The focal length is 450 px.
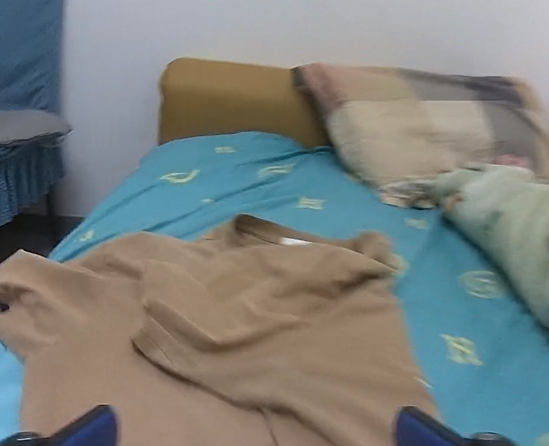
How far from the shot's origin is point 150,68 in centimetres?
116.2

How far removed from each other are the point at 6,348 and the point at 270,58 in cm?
100.5

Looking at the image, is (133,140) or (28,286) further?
(133,140)

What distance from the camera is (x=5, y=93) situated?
1097 mm

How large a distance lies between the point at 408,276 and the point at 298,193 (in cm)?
27.6

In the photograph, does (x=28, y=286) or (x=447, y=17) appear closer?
(x=28, y=286)

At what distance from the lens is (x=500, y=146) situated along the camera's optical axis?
98.3 centimetres

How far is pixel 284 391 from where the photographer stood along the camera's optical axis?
0.312 m

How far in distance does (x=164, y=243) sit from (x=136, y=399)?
0.211 m

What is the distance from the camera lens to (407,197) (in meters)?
0.863

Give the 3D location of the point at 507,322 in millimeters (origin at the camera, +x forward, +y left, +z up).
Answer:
(536, -319, -122)

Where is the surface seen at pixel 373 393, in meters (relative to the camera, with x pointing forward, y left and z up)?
(0.322, -0.079, -0.130)

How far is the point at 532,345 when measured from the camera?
0.495 metres

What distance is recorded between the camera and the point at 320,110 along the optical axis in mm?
1012

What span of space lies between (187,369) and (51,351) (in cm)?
12.4

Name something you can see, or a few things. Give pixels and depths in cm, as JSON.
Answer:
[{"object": "bed", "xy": [463, 306], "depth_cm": 55.1}, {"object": "tan shirt", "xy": [242, 342], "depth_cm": 35.6}]

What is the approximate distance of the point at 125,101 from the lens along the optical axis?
1198 mm

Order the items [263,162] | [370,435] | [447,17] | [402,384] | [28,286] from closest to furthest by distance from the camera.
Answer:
[370,435], [402,384], [28,286], [263,162], [447,17]
